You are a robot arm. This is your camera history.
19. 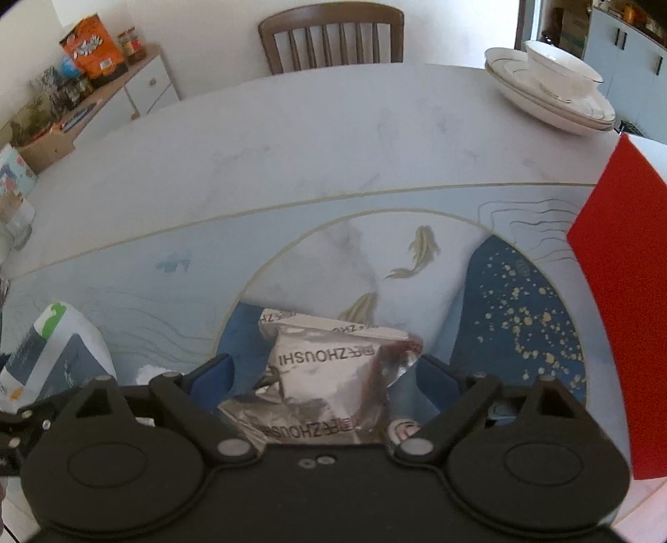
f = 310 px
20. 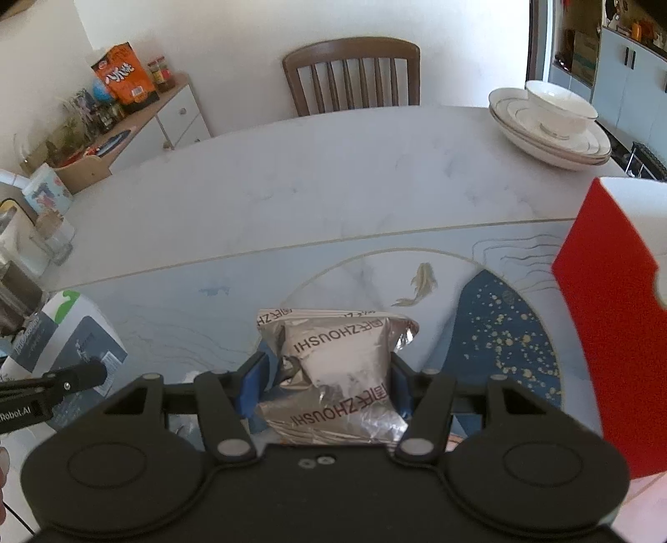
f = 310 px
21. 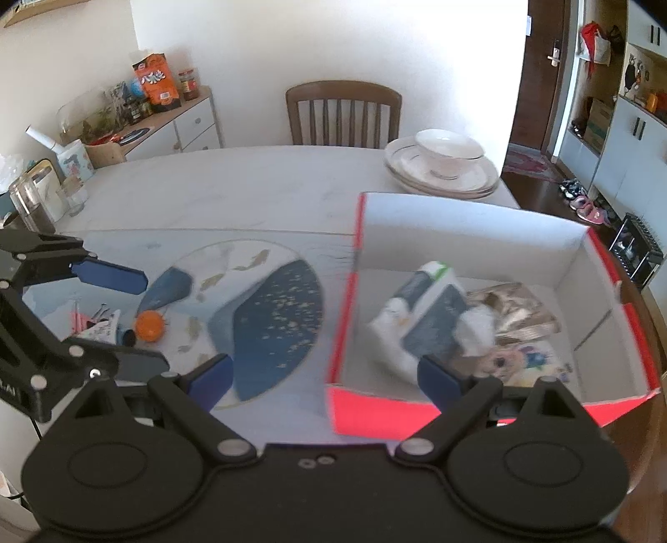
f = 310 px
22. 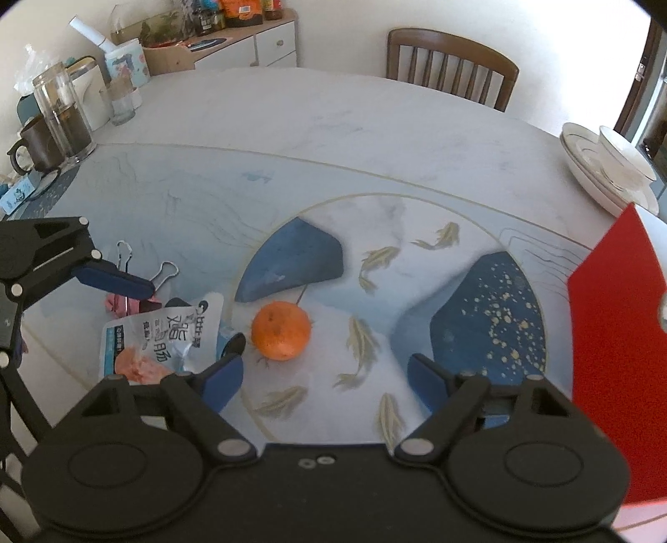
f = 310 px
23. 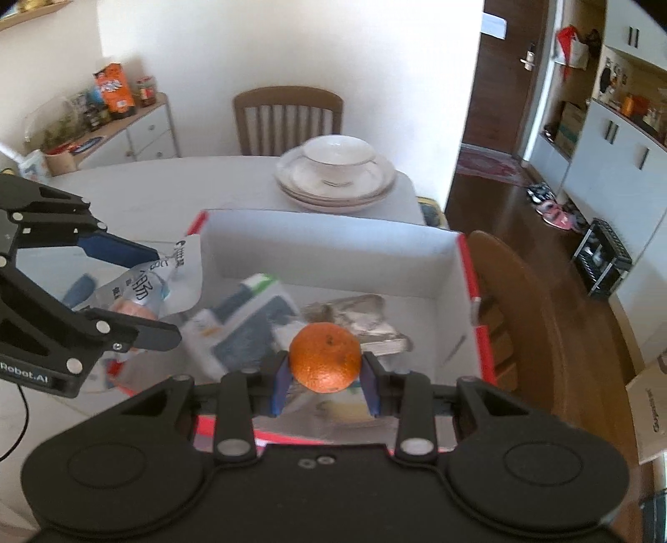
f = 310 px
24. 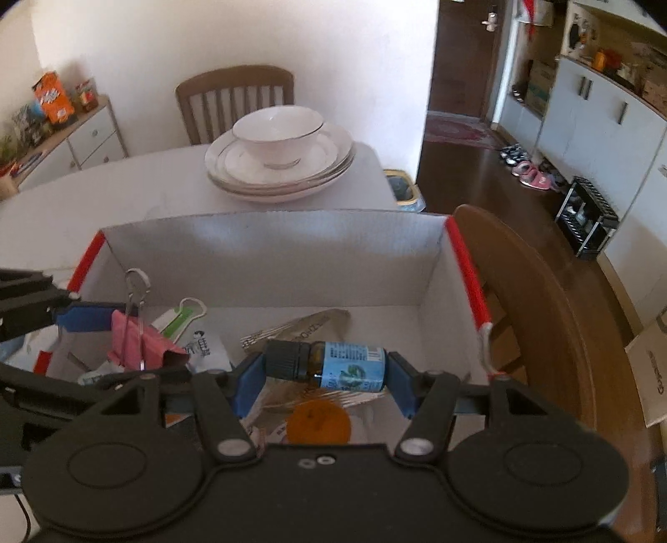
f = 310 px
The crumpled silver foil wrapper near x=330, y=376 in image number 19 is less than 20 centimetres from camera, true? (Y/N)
Y
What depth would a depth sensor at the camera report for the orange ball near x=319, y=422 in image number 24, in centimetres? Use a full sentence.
Along the camera's viewing axis, the orange ball near x=319, y=422 in image number 24 is 15.8 centimetres out.
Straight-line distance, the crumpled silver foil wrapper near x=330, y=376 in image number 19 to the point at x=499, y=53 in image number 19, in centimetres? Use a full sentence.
Taking depth into account, the crumpled silver foil wrapper near x=330, y=376 in image number 19 and the point at x=499, y=53 in image number 19 are 47.2 centimetres apart.
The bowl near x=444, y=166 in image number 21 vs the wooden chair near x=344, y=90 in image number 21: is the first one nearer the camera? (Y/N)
Y
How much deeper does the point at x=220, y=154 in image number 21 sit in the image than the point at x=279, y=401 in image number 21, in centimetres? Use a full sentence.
Compared with the point at x=279, y=401 in image number 21, the point at x=220, y=154 in image number 21 is farther from the lens by 37.1 centimetres.
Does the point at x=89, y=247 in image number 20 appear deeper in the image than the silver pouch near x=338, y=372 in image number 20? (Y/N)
Y
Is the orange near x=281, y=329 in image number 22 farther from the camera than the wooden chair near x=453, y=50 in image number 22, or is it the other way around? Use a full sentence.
Looking at the orange near x=281, y=329 in image number 22 and the wooden chair near x=453, y=50 in image number 22, the one further back is the wooden chair.
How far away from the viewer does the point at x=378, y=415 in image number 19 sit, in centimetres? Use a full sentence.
The point at x=378, y=415 in image number 19 is at a depth of 12.0 centimetres.
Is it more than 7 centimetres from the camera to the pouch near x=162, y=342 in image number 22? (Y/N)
Y
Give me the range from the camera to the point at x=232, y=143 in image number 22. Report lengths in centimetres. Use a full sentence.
The photo places the point at x=232, y=143 in image number 22 at a depth of 33.7 centimetres.
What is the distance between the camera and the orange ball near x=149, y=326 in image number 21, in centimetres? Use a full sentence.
By my estimate, the orange ball near x=149, y=326 in image number 21 is 30.4 centimetres from the camera.
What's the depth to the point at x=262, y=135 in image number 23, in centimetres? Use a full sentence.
In camera coordinates, the point at x=262, y=135 in image number 23 has a depth of 117.5 centimetres.
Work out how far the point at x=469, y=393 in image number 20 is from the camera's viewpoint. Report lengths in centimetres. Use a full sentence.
In camera coordinates, the point at x=469, y=393 in image number 20 has a depth of 8.4 centimetres.
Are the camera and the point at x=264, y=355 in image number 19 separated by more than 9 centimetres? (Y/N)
Y
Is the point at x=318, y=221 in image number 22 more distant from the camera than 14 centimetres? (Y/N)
Y
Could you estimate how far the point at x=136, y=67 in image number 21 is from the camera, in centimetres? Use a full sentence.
From where the picture was taken, the point at x=136, y=67 in image number 21 is about 83.5 centimetres away.
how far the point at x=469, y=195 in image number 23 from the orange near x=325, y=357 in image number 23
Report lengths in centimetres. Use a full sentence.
Between the point at x=469, y=195 in image number 23 and the orange near x=325, y=357 in image number 23, the distance is 219.2 centimetres.
